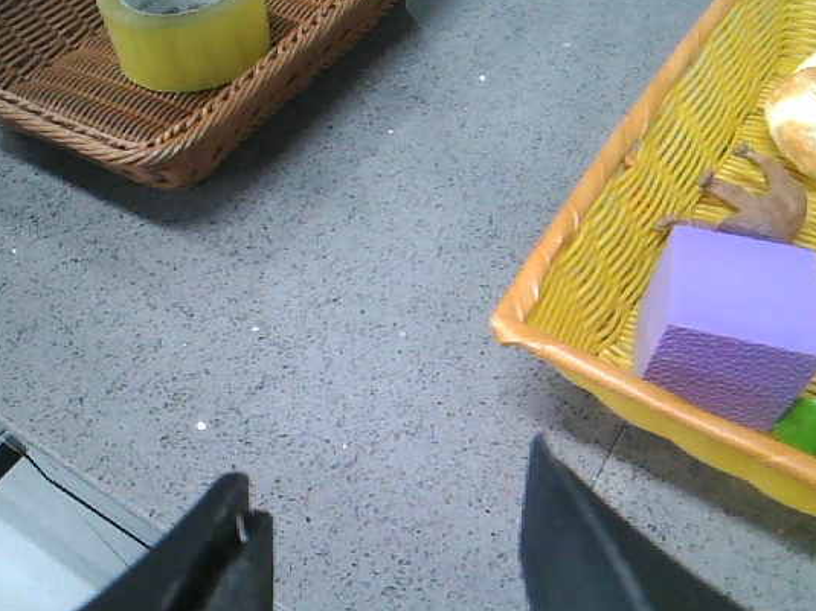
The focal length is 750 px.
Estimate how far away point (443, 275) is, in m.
0.424
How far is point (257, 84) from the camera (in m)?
0.434
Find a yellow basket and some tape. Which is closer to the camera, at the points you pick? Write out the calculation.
Yellow basket: pixel (569, 307), depth ≈ 34.2 cm
Tape: pixel (186, 28), depth ≈ 48.5 cm
Comparison: 34.2 < 48.5
Answer: yellow basket
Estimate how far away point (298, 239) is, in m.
0.447
